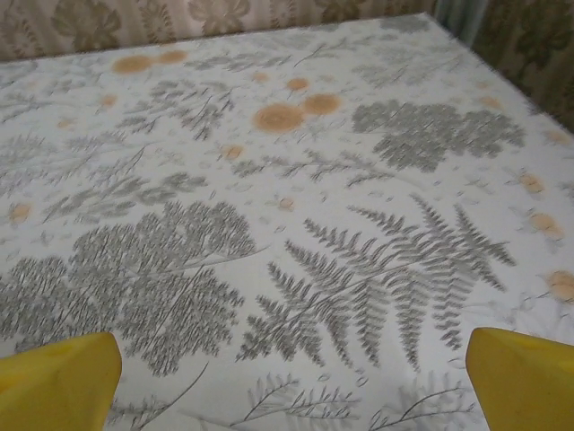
Prompt: From the camera's point of view, how much farther is the point at (431, 236) than the point at (160, 319) in inches? Round it. Digits only.
Response: 1

Prompt: From the camera's point of view, how much farther is the point at (169, 127) than the point at (313, 406) in inches? Round it. Digits only.
Response: 5

Prompt: How far are the point at (160, 319) and the point at (288, 266) from each other in inches? Round it. Digits only.
Response: 3

Prompt: How far is the point at (431, 236) from the point at (169, 127) in inches? Round it. Digits only.
Response: 8

